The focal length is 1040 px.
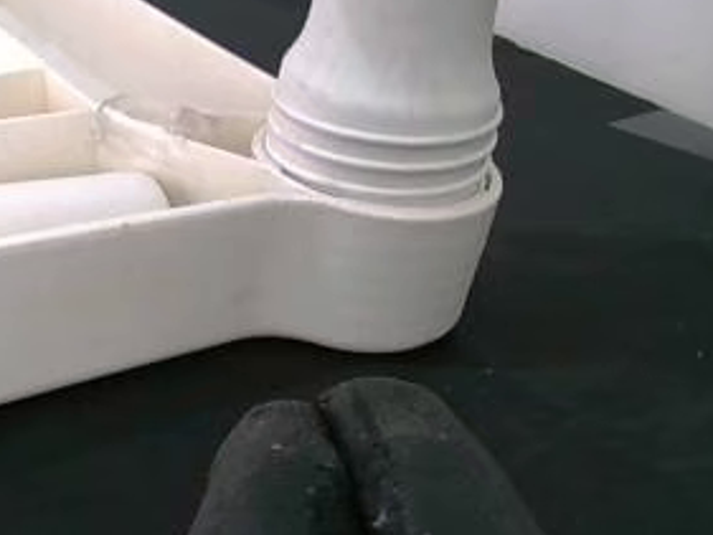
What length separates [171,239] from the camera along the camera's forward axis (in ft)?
0.70

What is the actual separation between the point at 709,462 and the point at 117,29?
0.21 metres

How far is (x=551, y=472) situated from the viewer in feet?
0.76

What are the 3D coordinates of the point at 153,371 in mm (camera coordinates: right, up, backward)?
(-47, -24, -237)

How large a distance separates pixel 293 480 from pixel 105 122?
0.634 feet

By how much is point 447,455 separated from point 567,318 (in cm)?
22.2

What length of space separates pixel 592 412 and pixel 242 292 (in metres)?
0.09

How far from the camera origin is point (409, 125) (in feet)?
0.74

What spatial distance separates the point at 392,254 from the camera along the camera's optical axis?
9.32 inches

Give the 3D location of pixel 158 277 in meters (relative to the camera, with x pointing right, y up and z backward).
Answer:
(-0.042, -0.002, -0.218)

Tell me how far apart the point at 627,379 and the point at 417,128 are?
0.307 feet

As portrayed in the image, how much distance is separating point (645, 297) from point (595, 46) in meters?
0.19

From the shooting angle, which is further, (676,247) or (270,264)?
(676,247)

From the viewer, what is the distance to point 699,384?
275mm

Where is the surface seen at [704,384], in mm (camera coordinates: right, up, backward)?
(89, -31, -275)

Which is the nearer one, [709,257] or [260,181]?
[260,181]

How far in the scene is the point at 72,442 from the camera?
0.21 meters

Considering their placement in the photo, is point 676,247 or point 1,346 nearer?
point 1,346

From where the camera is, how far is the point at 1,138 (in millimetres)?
240

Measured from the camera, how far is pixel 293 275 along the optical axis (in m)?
0.24

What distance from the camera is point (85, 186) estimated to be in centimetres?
23.4
